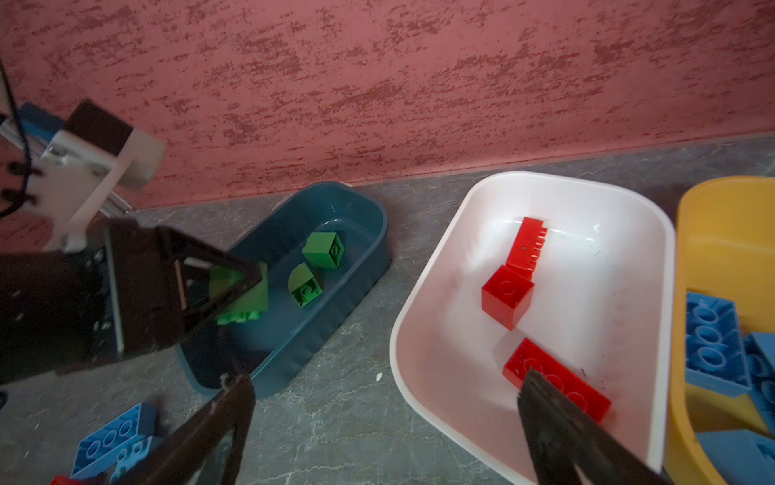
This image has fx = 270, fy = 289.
Q: A tight bounding box around the blue brick at x=130, y=428 must grow to also include the green brick at x=324, y=248. Which side edge has to be pushed outward, the right or left one?
A: Right.
Q: Where should a robot be, left or right of the white plastic tub at x=598, y=317, to pull it away from the side edge of the picture it's nearest?
A: Left.
Q: If the blue brick at x=130, y=428 were stacked directly on top of the green brick at x=324, y=248, which way would the blue brick at x=130, y=428 have to shift sideways in the image: right or left?
A: Right.
